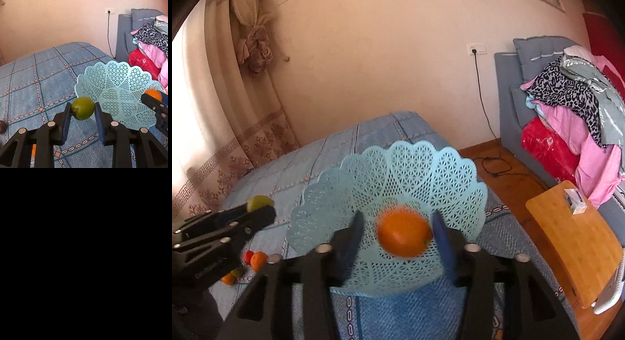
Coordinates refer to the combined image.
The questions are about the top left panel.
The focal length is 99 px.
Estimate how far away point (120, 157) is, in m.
0.041
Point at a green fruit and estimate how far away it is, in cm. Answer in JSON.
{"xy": [83, 108], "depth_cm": 10.7}
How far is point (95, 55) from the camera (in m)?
0.431
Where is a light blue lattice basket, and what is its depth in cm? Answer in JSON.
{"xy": [116, 86], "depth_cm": 27.7}
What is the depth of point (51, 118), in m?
0.219
